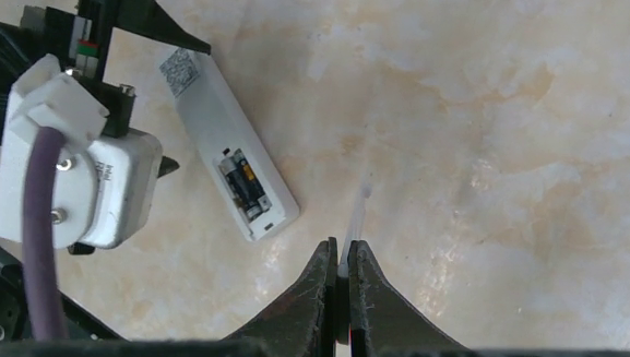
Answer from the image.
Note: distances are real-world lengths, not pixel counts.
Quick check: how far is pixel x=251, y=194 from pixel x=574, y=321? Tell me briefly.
Around 202 mm.
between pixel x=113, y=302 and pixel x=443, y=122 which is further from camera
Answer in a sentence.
The farther one is pixel x=113, y=302.
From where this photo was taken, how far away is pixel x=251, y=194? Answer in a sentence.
Its depth is about 309 mm.
